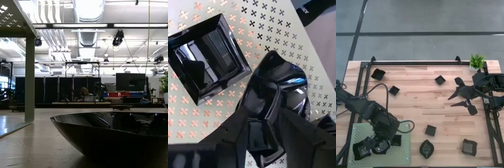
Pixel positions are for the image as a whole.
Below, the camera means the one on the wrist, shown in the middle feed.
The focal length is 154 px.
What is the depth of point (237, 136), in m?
0.07
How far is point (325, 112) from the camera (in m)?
0.21
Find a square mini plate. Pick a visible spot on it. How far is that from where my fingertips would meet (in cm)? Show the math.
Where the fingertips would meet: at (266, 113), depth ~ 11.0 cm
Square mini plate: at (203, 56), depth ~ 14.1 cm
Ahead = object depth - fingertip depth = 14.1 - 11.0 = 3.1 cm
Right of the fingertips ~ -5.4 cm
Down from the fingertips ~ -4.7 cm
Distance = sqrt(ahead**2 + right**2 + down**2) = sqrt(3.1**2 + (-5.4)**2 + (-4.7)**2) = 7.8 cm
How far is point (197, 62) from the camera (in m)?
0.14
